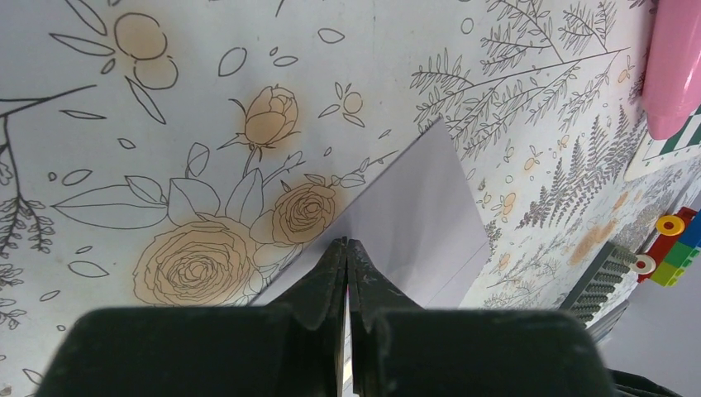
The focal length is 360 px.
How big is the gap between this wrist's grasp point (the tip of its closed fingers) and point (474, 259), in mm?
115

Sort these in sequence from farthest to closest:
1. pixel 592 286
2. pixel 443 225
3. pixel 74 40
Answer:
pixel 592 286, pixel 443 225, pixel 74 40

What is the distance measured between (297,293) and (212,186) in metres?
0.045

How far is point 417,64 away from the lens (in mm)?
129

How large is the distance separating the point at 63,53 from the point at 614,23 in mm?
241

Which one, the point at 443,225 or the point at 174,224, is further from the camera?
the point at 443,225

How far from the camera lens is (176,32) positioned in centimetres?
8.5

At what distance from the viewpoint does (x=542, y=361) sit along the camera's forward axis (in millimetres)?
30

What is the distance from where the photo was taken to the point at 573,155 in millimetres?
238

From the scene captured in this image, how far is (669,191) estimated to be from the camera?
440 mm

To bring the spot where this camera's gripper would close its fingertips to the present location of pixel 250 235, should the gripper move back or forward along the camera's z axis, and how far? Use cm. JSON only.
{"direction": "back", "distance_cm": 2.5}

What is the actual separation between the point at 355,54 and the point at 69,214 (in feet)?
0.303

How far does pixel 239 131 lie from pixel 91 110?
36 mm

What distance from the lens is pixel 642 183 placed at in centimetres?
35.9

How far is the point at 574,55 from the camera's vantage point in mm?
182

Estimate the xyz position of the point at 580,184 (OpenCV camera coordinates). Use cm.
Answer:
(17.5, -1.3, 27.0)

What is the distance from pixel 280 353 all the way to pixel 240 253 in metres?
0.097

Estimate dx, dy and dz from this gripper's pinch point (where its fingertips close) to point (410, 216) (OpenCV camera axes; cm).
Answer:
(3.0, -1.2, 2.0)

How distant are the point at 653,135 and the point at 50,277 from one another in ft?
1.183

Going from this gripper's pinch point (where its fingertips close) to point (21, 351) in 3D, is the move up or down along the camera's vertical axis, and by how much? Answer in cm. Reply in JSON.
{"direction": "down", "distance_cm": 2.4}

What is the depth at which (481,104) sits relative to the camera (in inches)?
6.29

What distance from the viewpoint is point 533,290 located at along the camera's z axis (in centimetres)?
32.9

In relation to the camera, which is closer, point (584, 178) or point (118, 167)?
point (118, 167)

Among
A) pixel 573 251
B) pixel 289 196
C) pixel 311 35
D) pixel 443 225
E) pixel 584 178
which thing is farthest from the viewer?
pixel 573 251

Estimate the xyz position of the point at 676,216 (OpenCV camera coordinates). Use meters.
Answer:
(0.435, 0.019, 0.472)

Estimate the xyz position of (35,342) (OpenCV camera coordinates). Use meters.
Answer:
(-0.091, 0.040, 0.101)
